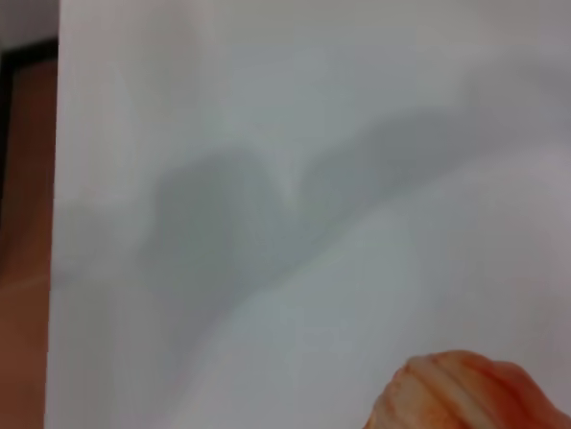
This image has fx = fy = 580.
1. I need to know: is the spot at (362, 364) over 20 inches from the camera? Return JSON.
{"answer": false}
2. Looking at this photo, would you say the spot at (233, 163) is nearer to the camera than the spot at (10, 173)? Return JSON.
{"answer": true}
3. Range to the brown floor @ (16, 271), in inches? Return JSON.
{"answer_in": 53}
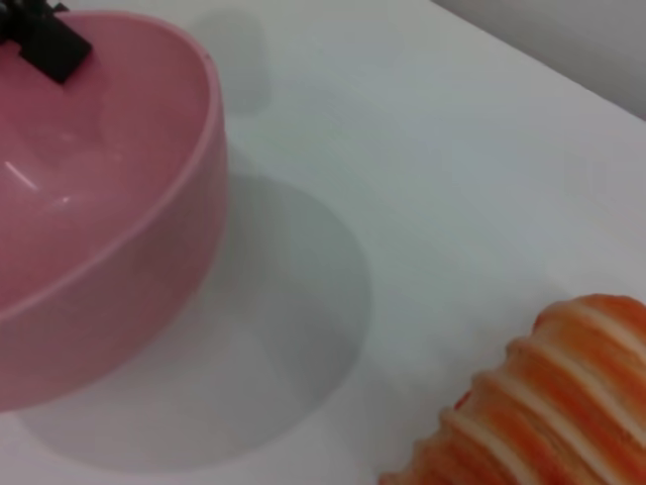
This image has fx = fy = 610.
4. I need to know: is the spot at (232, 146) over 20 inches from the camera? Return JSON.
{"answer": false}
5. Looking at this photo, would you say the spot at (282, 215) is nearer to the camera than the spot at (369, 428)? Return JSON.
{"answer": false}
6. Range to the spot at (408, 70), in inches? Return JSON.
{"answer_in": 14}
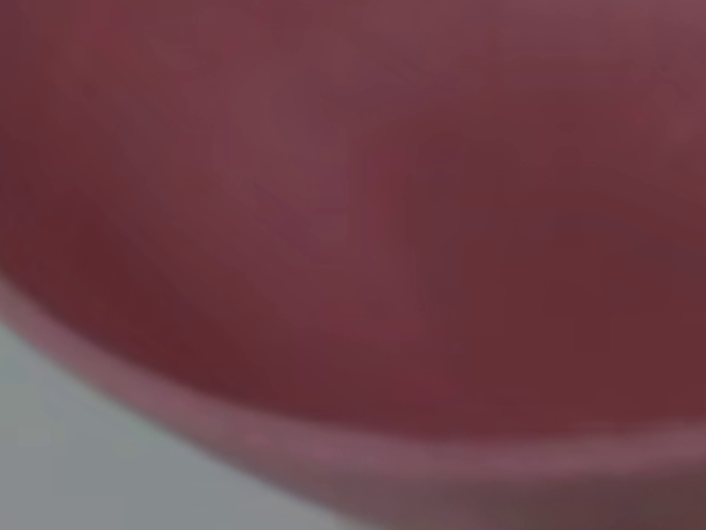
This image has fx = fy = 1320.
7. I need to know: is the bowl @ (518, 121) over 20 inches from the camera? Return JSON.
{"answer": false}
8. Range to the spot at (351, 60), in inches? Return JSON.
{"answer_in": 10}
